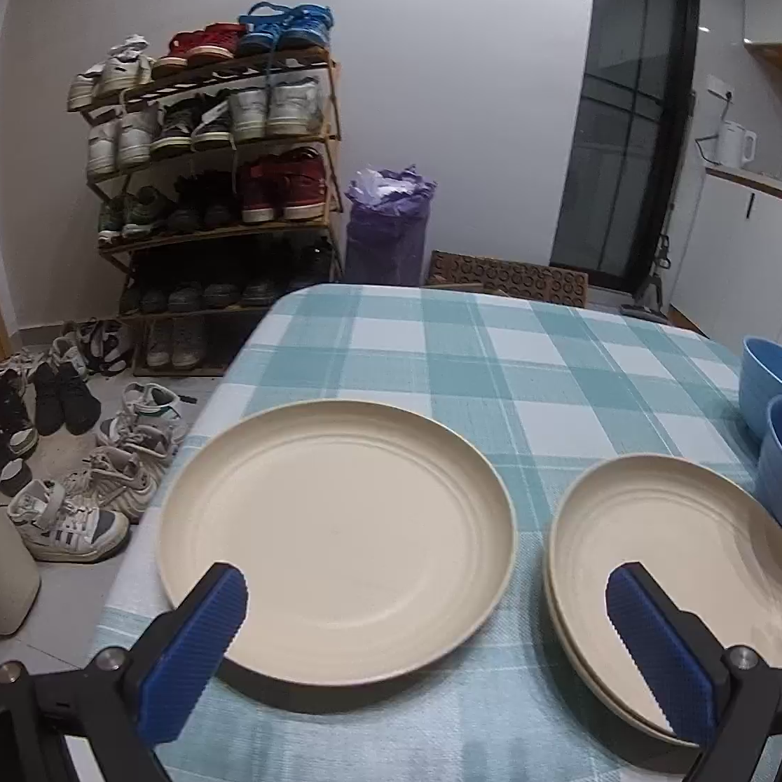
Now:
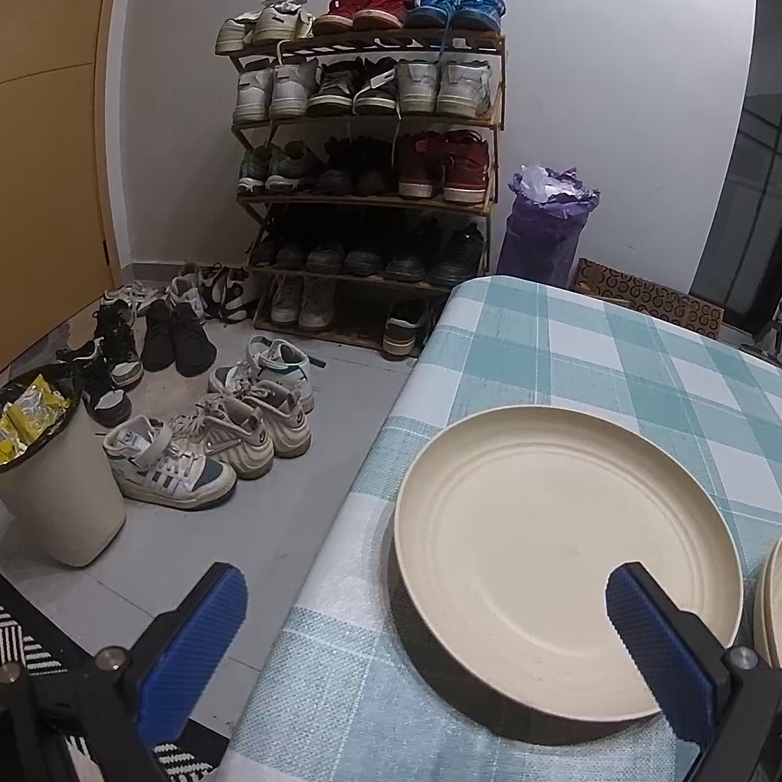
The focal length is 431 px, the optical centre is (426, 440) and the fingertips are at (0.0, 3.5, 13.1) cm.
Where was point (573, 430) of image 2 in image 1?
[344, 418]
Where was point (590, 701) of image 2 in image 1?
[349, 667]
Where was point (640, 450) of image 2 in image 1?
[413, 424]
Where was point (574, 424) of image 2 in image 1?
[344, 413]
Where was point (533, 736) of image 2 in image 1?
[294, 709]
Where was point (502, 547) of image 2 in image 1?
[266, 537]
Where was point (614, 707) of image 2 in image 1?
[374, 668]
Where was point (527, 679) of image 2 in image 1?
[285, 654]
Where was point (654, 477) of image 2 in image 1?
[430, 448]
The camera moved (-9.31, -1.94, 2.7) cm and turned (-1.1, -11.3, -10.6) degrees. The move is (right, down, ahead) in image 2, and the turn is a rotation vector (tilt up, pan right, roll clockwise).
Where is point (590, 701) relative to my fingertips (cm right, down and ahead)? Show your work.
Match in image 1: (349, 667)
Lens distortion: too large to triangulate
Depth by eye ≈ 15.0 cm
Right of the camera ≈ 7.0 cm
Down from the camera ≈ 11.2 cm
From the fingertips = (right, down, depth) - fingertips = (7.0, 11.2, 15.0) - (0.0, 3.5, 13.1) = (7.0, 7.7, 1.9) cm
Between the fingers? no
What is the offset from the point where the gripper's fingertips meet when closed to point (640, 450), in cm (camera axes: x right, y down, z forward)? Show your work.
Match in image 1: (413, 424)
Lens distortion: too large to triangulate
Depth by eye ≈ 26.2 cm
Right of the camera ≈ 14.3 cm
Down from the camera ≈ 0.7 cm
From the fingertips = (right, down, depth) - fingertips = (14.3, 0.7, 26.2) - (0.0, 3.5, 13.1) = (14.3, -2.8, 13.1) cm
Between the fingers? no
